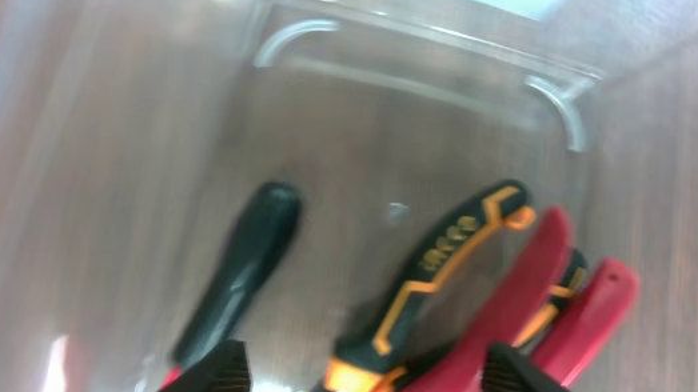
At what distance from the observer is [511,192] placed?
0.152 metres

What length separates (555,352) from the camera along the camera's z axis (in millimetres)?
138

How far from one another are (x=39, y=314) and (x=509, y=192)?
18.7 centimetres

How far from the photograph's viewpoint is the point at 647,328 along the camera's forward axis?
0.568ft

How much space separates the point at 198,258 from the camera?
0.177 meters

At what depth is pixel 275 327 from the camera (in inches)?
6.81

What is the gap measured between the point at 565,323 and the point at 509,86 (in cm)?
10.3

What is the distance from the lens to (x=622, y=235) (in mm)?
179

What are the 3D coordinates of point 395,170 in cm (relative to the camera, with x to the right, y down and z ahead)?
(2.0, -1.1, 18.2)

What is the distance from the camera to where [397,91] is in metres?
0.187

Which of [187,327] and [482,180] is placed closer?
[187,327]

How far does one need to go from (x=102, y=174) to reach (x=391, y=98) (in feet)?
0.408

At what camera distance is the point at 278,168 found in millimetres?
182

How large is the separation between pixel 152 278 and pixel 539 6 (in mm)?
204

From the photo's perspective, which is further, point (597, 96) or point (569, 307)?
point (597, 96)

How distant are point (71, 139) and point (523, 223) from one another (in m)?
0.185

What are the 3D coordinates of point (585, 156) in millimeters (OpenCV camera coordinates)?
(103, -17, 184)

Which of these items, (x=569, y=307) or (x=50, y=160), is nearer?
(x=569, y=307)

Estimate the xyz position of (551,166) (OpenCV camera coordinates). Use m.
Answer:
(0.088, -0.013, 0.183)

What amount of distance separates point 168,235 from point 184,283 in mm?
21

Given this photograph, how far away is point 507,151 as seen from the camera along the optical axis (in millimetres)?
184
